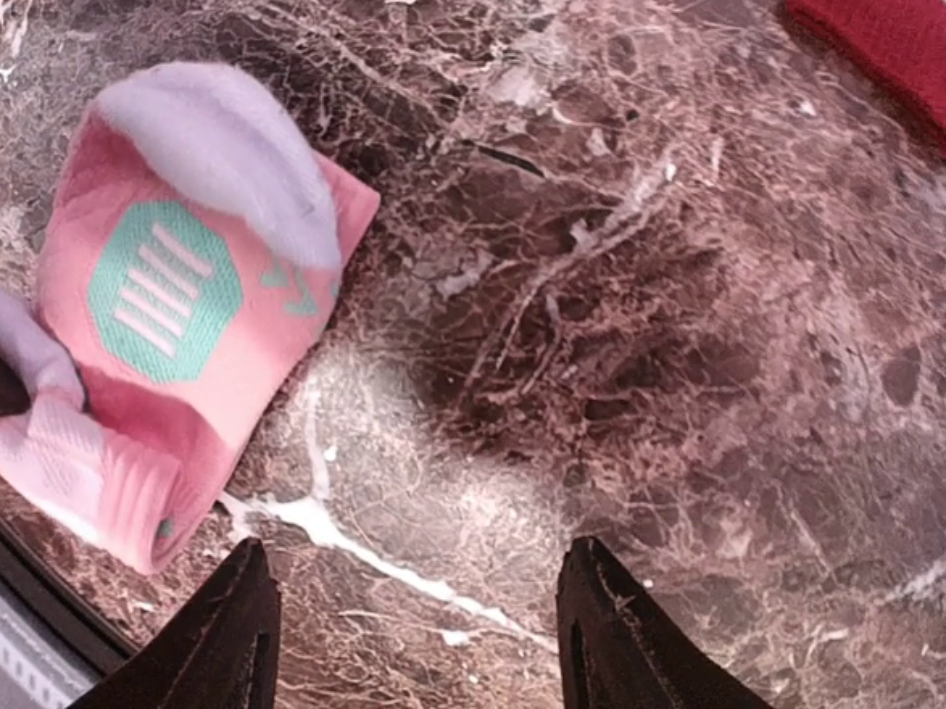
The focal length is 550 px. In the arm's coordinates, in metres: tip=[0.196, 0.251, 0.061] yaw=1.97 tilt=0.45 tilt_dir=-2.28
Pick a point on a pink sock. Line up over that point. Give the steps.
Pink sock: pixel (202, 234)
Going straight down, the gripper lands at: (458, 503)
Error right in the image ~ -0.062 m
Error up in the image ~ 0.073 m
Image right, in the arm's axes = (cos(yaw), sin(yaw)) = (cos(1.97), sin(1.97)) = (-0.389, 0.921)
Image up, in the arm's axes = (-sin(yaw), cos(yaw)) = (-0.921, -0.389)
Move = error right * image right + error up * image up = -0.062 * (-0.389, 0.921) + 0.073 * (-0.921, -0.389) = (-0.043, -0.085) m
New position = tip + move = (0.196, 0.251) + (-0.043, -0.085) = (0.153, 0.166) m
Length of the move = sqrt((-0.043)**2 + (-0.085)**2) = 0.095 m
Already lined up (within 0.02 m)? 0.095 >= 0.02, so no
